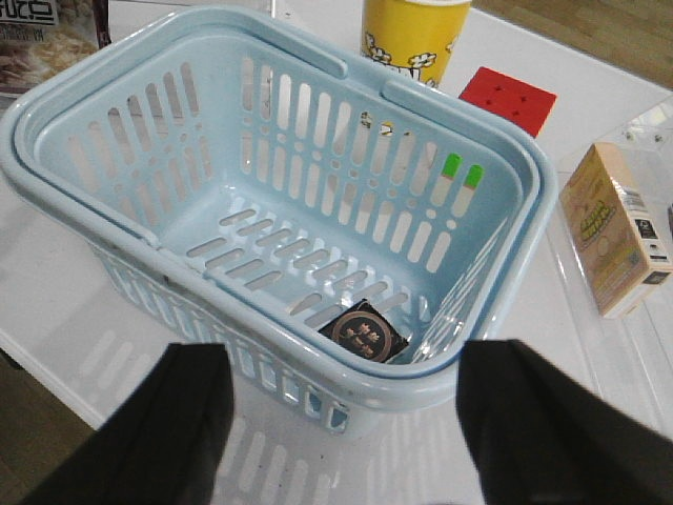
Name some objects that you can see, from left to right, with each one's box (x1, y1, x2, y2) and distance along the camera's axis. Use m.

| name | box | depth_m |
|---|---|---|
| brown noodle package | [0, 0, 109, 96] | 0.541 |
| light blue plastic basket | [1, 6, 556, 436] | 0.528 |
| black square packet | [320, 300, 408, 363] | 0.421 |
| yellow paper cup | [361, 0, 470, 87] | 0.505 |
| green object | [442, 154, 462, 180] | 0.403 |
| red card | [460, 67, 556, 137] | 0.537 |
| green object | [464, 164, 484, 189] | 0.391 |
| clear plastic tray | [548, 98, 673, 438] | 0.473 |
| beige snack box | [560, 143, 673, 318] | 0.464 |

